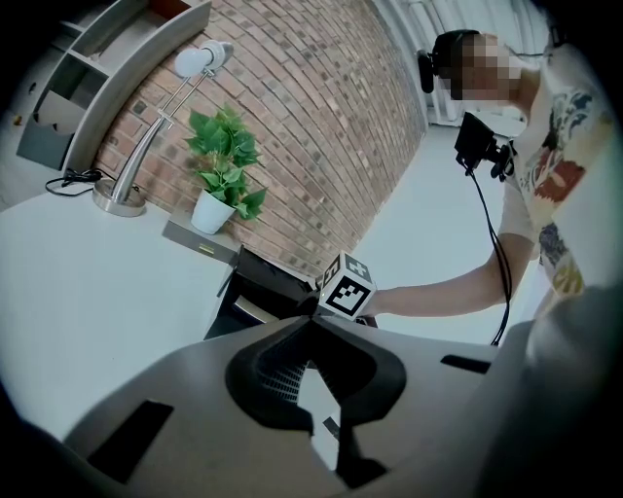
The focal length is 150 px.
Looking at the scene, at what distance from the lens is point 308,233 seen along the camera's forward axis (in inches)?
30.28

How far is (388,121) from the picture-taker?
71.8 cm

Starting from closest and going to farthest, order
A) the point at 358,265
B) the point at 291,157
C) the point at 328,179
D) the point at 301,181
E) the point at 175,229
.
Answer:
1. the point at 358,265
2. the point at 175,229
3. the point at 291,157
4. the point at 301,181
5. the point at 328,179

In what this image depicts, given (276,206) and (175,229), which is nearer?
(175,229)

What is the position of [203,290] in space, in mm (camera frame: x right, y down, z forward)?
(-208, 87, 248)

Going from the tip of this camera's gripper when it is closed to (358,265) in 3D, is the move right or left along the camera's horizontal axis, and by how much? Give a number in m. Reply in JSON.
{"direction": "right", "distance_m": 0.075}

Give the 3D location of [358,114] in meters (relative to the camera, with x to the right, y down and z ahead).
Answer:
(0.256, -0.687, 0.592)

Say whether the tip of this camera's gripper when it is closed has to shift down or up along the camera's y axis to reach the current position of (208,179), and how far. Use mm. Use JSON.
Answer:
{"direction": "up", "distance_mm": 216}

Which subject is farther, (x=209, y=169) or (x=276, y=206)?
(x=276, y=206)

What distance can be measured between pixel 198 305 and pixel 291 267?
0.61 metres

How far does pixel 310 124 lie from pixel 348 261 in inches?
23.66

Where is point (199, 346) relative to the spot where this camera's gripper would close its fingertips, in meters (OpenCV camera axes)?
(-0.064, -0.002, -0.054)

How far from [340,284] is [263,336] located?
14.3 cm

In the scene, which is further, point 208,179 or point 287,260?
point 287,260

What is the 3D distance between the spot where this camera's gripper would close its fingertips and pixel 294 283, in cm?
31.5

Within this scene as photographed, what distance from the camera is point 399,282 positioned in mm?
839

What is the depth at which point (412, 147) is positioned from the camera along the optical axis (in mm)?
984

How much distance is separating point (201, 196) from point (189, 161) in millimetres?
180

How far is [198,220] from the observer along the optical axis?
1.064 feet

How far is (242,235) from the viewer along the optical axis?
0.57 metres

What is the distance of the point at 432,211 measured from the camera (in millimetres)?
843

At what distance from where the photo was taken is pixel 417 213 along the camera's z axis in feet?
2.98

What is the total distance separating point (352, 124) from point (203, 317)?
929mm

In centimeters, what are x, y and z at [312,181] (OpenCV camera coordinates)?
(1.6, -29.8, 64.4)

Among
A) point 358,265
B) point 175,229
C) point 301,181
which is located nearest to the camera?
point 358,265

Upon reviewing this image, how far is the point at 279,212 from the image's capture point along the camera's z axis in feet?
2.04

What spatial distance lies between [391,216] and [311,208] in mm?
687
